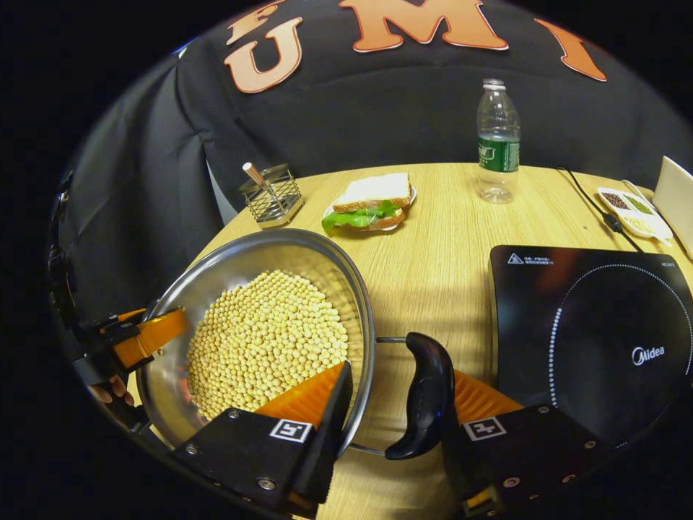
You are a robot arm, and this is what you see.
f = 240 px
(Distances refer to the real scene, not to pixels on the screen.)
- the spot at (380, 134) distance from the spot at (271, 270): 0.509 metres.
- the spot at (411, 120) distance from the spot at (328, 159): 0.279 metres.
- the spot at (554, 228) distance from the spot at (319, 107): 0.636 metres.
